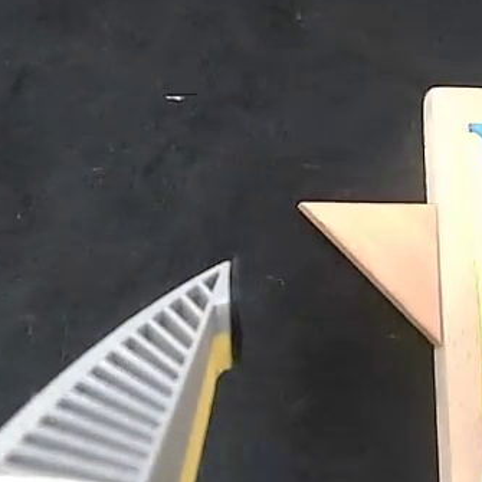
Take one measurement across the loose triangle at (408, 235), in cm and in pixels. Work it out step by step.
True size ≈ 2.5 cm
Edge pixels: (366, 277), (434, 210)
Size in pixels = sqrt((434 - 366)^2 + (277 - 210)^2) = 95 px
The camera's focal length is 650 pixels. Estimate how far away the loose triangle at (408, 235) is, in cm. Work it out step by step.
Depth = focal length * true size / size in pixels = 650 * 2.5 / 95 = 17.1 cm
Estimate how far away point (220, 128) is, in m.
0.172
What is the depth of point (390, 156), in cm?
17.5
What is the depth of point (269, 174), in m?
0.171
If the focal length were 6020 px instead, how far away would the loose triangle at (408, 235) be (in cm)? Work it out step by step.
Depth = focal length * true size / size in pixels = 6020 * 2.5 / 95 = 158.4 cm
